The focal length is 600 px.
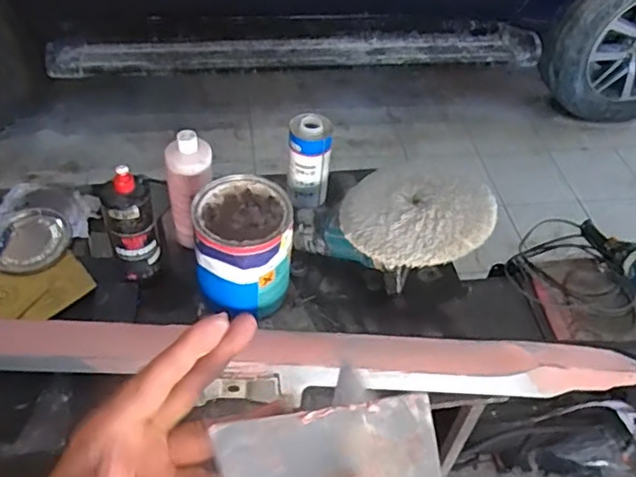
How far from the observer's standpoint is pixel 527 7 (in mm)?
2481

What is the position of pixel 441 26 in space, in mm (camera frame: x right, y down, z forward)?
(517, -887, 2454)

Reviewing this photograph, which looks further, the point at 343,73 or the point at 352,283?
the point at 343,73

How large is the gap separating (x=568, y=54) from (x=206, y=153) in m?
2.106

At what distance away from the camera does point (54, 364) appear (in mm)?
958

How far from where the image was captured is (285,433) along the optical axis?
348 mm

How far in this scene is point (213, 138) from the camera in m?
2.584

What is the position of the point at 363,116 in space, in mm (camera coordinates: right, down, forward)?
(203, -548, 2650)

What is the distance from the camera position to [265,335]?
3.228 ft

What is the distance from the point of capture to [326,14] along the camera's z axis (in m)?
2.213

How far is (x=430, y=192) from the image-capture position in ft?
3.292

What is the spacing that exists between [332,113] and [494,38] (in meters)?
0.782

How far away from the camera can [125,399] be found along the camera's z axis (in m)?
0.336

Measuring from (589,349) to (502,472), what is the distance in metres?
0.686

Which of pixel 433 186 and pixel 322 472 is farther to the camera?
pixel 433 186

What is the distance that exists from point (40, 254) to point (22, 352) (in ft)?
0.828

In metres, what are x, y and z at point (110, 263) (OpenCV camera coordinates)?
(-0.391, 0.047, 1.129)

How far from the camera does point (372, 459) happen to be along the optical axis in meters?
0.361

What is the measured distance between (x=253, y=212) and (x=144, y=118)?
1.625 meters

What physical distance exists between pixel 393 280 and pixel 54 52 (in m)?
1.719

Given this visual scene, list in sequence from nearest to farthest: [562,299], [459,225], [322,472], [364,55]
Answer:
[322,472] < [459,225] < [562,299] < [364,55]

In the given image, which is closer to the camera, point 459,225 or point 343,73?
point 459,225

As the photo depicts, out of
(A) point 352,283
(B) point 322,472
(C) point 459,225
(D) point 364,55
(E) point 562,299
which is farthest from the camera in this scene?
(D) point 364,55
